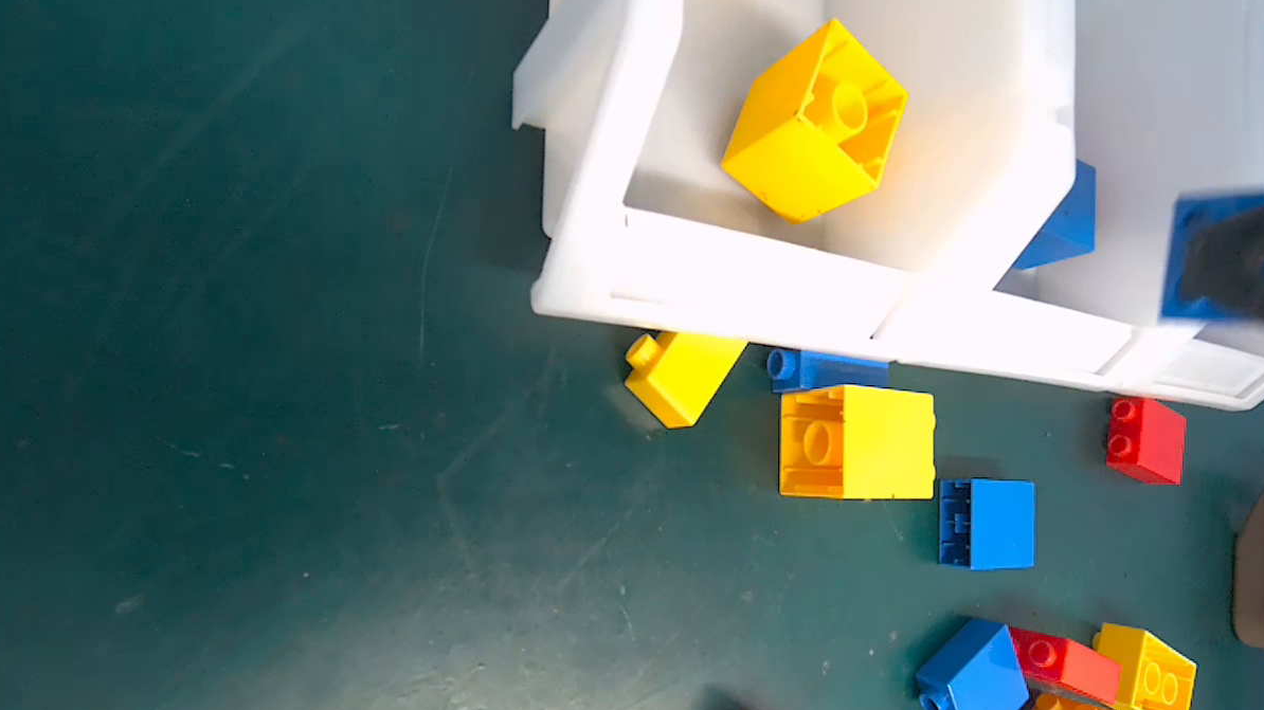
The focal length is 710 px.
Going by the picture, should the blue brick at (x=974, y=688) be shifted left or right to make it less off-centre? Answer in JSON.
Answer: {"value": "left"}
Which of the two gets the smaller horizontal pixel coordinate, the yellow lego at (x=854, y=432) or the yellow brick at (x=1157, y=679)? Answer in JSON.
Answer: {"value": "the yellow lego"}
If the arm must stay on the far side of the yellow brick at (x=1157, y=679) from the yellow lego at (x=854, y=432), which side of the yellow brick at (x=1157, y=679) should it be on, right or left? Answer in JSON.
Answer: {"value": "right"}
